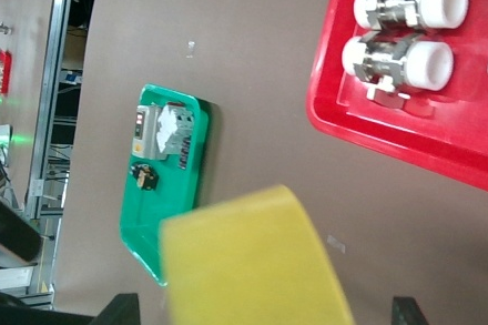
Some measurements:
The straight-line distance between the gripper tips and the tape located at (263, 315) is 2.4 cm.
